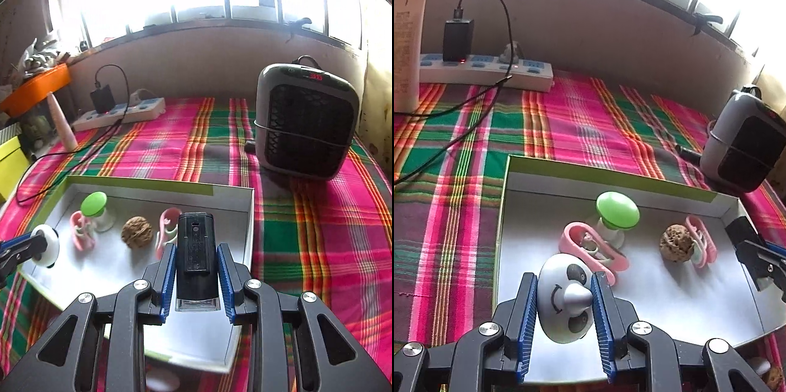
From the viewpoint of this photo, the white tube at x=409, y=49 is 18 cm away.
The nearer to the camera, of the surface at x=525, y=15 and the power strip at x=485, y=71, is the power strip at x=485, y=71.
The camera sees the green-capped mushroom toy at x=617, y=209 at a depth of 18 cm.
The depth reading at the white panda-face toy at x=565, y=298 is 11 cm.
